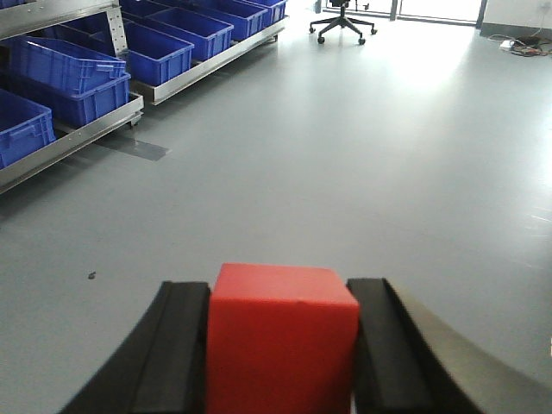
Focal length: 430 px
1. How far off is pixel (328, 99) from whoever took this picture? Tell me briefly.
Roughly 2.77 m from the viewpoint.
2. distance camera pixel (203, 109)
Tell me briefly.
About 2.68 m.
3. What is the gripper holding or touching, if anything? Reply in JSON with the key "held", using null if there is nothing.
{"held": "red block"}
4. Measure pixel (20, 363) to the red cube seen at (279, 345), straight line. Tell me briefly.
~1.41 m
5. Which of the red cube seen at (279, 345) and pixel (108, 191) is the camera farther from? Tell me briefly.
pixel (108, 191)
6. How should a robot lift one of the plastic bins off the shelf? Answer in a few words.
Grip the rim and keep it level.
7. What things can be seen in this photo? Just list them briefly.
Red block, black gripper fingers, blue bins, metal shelves, chair base, cables, grey floor.
